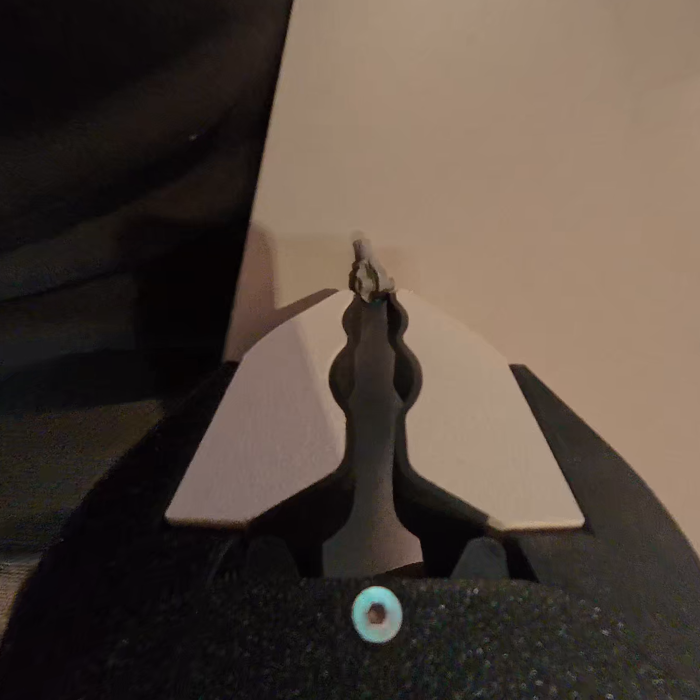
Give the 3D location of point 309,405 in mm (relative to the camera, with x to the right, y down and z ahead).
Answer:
(-8, 11, 86)

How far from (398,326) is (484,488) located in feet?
0.198

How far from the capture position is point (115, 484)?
72mm

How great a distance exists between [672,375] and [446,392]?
139 mm

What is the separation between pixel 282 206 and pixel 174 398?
8.0cm

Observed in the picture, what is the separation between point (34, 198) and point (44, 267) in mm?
22

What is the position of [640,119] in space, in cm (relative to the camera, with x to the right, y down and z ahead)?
(12.2, -9.7, 16.2)

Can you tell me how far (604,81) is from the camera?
16.0 cm

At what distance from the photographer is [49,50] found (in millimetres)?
98

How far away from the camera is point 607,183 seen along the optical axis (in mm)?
161

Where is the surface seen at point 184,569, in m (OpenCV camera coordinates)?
(-0.022, 0.030, 0.061)

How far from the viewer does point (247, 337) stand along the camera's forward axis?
14.2 cm

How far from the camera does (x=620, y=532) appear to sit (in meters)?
0.062

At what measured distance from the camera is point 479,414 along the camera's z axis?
0.082 metres

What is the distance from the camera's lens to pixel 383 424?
0.149 metres

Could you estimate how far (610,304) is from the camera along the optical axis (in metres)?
0.162
